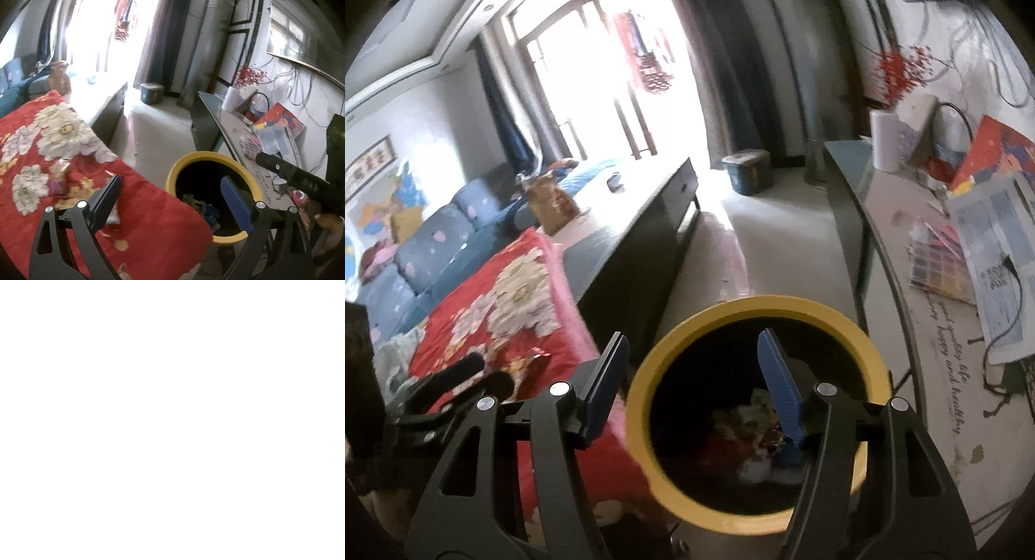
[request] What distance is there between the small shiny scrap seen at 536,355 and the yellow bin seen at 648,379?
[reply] around 5.2 inches
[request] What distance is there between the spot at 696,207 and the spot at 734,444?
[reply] around 56.1 inches
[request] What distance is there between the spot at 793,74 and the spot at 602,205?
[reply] around 53.8 inches
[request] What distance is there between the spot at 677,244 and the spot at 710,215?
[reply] around 18.7 inches
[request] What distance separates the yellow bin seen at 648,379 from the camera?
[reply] around 11.1 inches
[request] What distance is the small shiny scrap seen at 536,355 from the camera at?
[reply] around 10.2 inches
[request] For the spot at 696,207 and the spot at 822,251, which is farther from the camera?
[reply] the spot at 696,207
